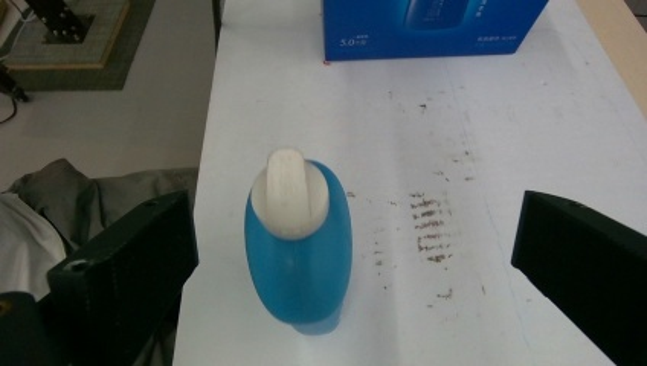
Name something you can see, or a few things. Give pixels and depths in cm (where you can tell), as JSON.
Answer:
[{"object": "carton", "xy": [426, 26], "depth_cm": 38.3}, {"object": "bottle", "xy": [299, 244]}]

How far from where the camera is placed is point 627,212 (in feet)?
1.063

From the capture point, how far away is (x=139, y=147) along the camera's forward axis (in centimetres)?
118.6

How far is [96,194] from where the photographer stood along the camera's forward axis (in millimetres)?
448

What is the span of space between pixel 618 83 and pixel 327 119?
0.355 metres

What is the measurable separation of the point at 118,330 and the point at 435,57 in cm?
44.8

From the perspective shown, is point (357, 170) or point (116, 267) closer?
point (116, 267)

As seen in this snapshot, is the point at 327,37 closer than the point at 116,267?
No

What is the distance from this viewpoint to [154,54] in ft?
4.537

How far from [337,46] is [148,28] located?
141.3cm

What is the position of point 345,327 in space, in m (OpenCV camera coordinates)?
(0.020, 0.126, 0.288)

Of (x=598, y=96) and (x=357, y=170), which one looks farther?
(x=598, y=96)

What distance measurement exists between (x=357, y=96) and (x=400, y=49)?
0.274 ft

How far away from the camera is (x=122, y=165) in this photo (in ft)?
3.794

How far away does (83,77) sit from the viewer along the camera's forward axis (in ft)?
4.398

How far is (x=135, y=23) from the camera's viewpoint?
1.474 m

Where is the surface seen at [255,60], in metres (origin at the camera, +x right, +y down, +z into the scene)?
(-0.088, -0.161, 0.434)

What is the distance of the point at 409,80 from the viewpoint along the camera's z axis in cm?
40.9
